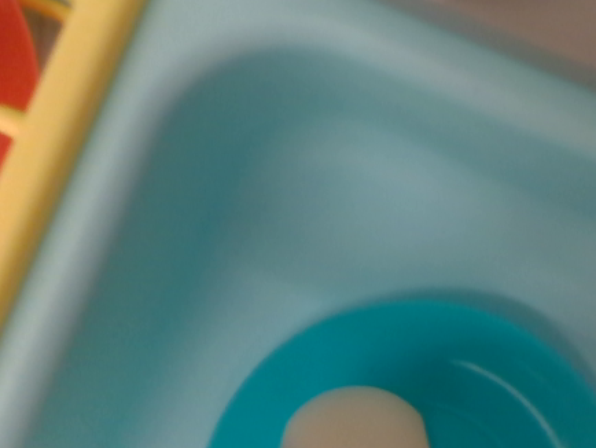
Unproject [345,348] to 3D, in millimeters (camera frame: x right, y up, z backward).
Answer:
(11, -29, -193)

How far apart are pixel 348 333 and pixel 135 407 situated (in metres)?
0.05

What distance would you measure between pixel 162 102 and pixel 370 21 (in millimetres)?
38

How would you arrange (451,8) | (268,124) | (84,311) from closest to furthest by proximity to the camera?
(451,8) → (84,311) → (268,124)

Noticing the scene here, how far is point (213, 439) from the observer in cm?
19.9

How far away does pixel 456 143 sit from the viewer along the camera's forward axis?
170 millimetres

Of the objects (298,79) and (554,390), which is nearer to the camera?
(298,79)

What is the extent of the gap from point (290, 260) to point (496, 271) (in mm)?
49

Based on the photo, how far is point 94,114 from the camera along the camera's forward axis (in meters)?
0.14

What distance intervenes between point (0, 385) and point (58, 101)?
4.9 cm

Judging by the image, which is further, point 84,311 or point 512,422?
point 512,422

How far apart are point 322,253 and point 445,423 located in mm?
48

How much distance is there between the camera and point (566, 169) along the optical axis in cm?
15.3

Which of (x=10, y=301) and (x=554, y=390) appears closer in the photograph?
(x=10, y=301)

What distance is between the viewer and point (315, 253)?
20.1cm

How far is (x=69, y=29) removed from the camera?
13.8 centimetres

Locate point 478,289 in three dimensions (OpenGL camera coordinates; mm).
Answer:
(43, -15, -196)

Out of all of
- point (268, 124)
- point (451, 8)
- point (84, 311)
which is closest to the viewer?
point (451, 8)

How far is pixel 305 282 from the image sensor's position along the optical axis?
0.20 m

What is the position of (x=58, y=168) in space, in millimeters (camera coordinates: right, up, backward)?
(-39, 9, -140)

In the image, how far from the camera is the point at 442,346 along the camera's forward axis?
0.19 metres

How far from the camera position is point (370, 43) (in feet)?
0.46
